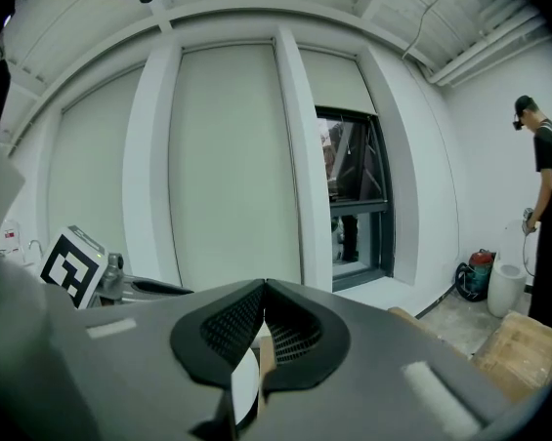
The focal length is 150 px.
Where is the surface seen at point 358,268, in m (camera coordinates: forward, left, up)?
(1.313, -0.796, -0.474)

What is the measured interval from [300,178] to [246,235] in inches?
17.91

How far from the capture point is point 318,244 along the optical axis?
2.332ft

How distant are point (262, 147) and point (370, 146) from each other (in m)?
1.011

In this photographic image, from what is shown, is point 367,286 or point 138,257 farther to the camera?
point 367,286

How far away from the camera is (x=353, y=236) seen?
52.81 inches

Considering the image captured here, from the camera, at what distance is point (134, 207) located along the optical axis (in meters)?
0.593

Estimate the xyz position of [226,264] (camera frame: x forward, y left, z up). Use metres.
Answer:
(0.846, 0.298, -0.271)

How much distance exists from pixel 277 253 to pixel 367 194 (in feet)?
3.409

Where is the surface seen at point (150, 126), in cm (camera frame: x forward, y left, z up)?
(57.0, 69.9, 52.3)

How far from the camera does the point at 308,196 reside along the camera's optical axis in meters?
0.736

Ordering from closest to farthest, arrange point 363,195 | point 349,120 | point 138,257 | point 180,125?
point 138,257
point 180,125
point 349,120
point 363,195

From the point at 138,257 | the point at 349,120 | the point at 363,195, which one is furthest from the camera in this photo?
the point at 363,195

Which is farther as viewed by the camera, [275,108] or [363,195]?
[363,195]

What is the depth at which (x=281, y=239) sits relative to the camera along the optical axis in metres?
0.882

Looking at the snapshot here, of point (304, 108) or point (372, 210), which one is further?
point (372, 210)

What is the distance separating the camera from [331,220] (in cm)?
126.7

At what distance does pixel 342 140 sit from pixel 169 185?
4.579ft

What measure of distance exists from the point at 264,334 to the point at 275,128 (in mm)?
1248

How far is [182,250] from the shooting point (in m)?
0.807

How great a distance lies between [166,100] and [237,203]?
2.845 ft

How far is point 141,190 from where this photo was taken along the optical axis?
594 millimetres

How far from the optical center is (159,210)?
688 millimetres
